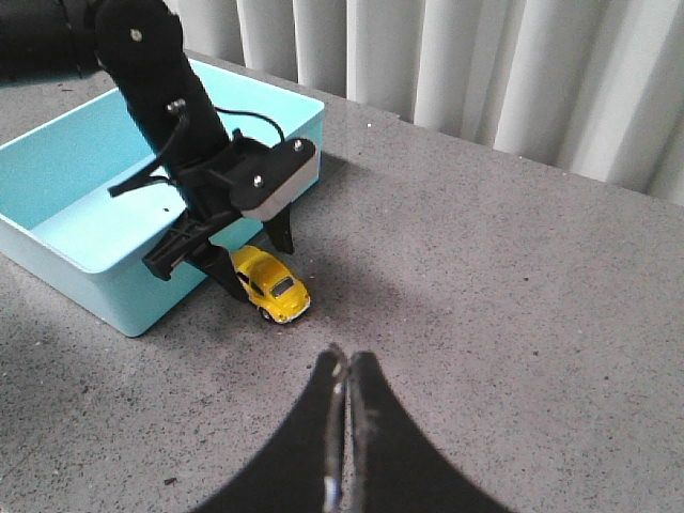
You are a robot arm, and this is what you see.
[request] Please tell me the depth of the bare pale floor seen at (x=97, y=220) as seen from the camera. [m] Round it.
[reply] From the lens, the bare pale floor seen at (x=97, y=220) is about 0.60 m away.
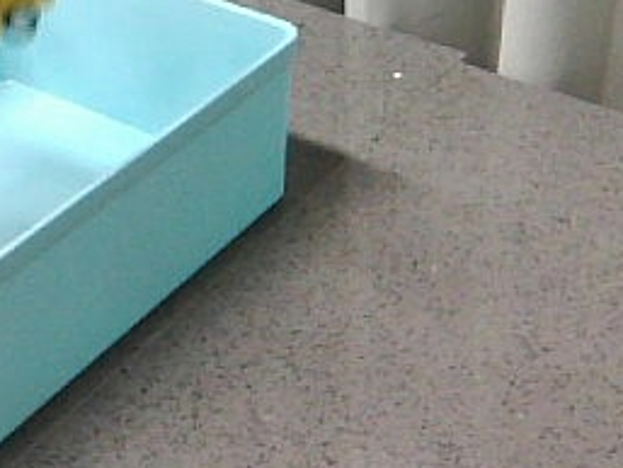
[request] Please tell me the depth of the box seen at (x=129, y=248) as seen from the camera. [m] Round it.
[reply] From the lens, the box seen at (x=129, y=248) is about 0.55 m away.
